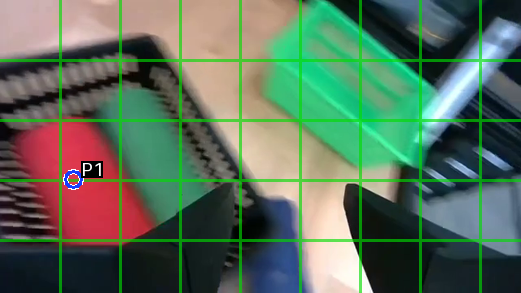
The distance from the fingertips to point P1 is 12.0 centimetres.
